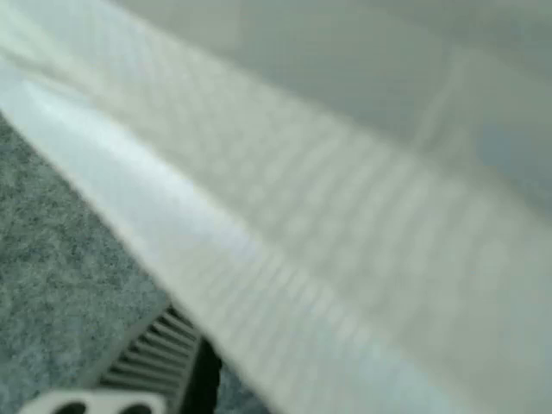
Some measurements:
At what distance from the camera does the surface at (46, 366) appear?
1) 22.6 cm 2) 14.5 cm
2) 14.5 cm

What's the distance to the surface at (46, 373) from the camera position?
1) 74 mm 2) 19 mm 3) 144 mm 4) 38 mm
3) 144 mm

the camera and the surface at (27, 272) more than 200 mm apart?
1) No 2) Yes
1) No

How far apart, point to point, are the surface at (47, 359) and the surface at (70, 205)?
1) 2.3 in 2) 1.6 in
1) 2.3 in

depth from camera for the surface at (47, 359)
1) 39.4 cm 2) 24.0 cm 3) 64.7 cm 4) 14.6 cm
4) 14.6 cm

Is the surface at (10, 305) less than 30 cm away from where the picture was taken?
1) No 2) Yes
2) Yes

